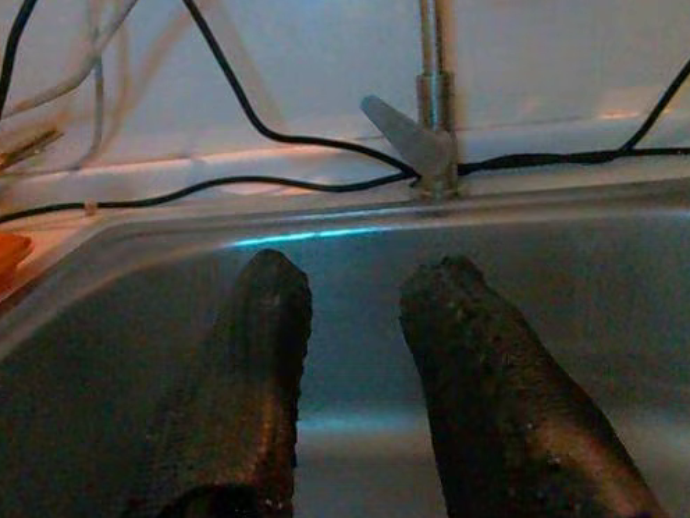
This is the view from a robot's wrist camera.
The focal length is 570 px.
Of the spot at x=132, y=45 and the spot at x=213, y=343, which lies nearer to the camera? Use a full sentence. Of the spot at x=132, y=45 and the spot at x=213, y=343, nearest the camera position is the spot at x=213, y=343.
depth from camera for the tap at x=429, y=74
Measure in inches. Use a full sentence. The tap at x=429, y=74 is at a depth of 15.2 in.
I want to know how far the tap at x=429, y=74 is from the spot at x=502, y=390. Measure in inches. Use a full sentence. Taking depth into account, the tap at x=429, y=74 and the spot at x=502, y=390 are 13.8 in apart.
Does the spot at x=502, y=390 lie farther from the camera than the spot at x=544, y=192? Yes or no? no
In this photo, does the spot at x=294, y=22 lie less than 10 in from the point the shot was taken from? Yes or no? no
